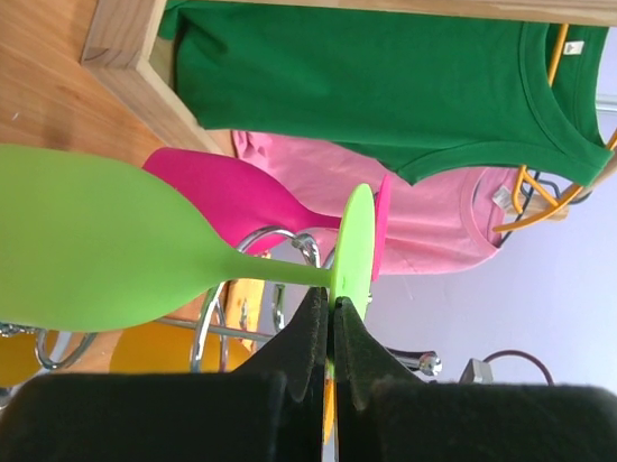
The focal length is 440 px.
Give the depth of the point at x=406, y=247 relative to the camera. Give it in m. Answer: About 0.793 meters from the camera.
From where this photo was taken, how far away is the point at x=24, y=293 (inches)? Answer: Approximately 6.4 inches.
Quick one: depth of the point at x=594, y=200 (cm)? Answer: 90.9 centimeters or so.
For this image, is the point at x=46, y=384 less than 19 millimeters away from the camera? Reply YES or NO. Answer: NO
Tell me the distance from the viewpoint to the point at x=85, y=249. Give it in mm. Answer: Its depth is about 165 millimeters.
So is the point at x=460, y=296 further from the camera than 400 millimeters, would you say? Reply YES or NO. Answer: YES
